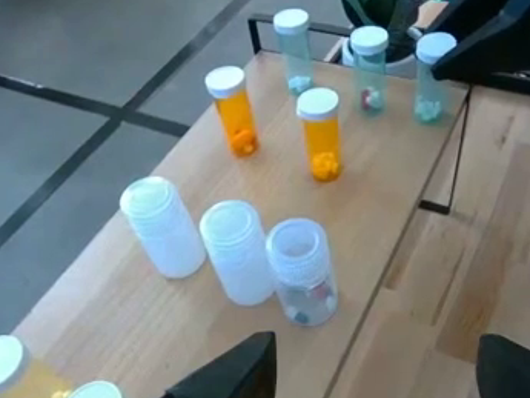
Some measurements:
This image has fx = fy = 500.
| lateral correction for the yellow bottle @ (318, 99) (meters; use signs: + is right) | -0.025 |
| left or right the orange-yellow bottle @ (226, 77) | left |
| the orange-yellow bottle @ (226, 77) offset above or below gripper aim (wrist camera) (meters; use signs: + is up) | +0.064 |
